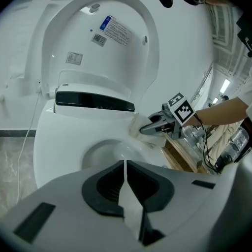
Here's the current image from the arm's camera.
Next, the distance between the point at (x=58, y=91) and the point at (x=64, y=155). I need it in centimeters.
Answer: 16.7 cm.
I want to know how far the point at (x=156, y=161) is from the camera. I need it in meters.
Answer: 0.241 m.
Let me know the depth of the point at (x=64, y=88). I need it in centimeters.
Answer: 16.6 cm.
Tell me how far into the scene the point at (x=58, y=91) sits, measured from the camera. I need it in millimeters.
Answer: 147 mm.
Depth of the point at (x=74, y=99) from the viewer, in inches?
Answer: 6.8 in.
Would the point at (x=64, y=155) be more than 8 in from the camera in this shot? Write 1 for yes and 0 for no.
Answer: 0
